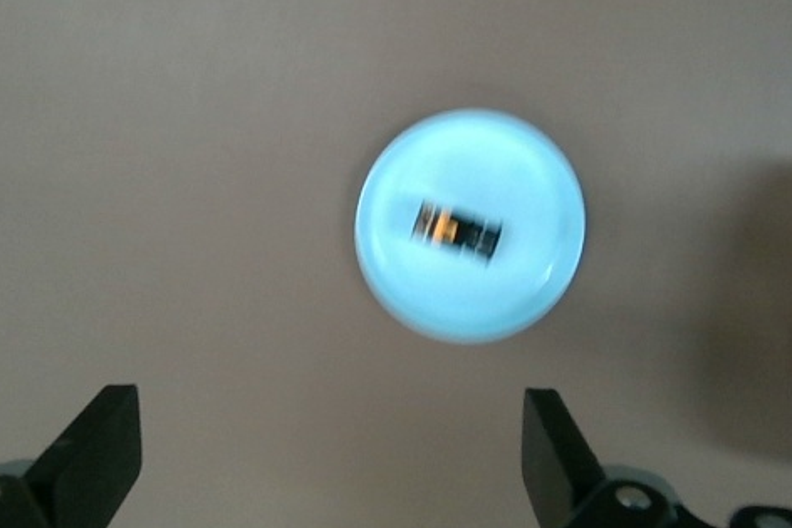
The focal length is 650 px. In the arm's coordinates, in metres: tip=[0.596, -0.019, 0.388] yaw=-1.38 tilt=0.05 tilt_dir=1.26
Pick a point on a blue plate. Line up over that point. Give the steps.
Blue plate: at (477, 163)
Spot straight below the gripper: (383, 224)
Offset right in the image ≈ 0.078 m
Offset up in the image ≈ 0.049 m
Image right, in the arm's axes = (cos(yaw), sin(yaw)) = (cos(-1.38), sin(-1.38)) = (0.190, -0.982)
Image up, in the arm's axes = (-sin(yaw), cos(yaw)) = (0.982, 0.190)
Move = offset right * image right + offset up * image up = 0.078 * (0.190, -0.982) + 0.049 * (0.982, 0.190) = (0.063, -0.067) m
Goal = tip + move = (0.596, -0.019) + (0.063, -0.067) = (0.659, -0.086) m
Length of the move = sqrt(0.063^2 + (-0.067)^2) = 0.092 m
Lined up already (within 0.02 m)? 0.092 >= 0.02, so no
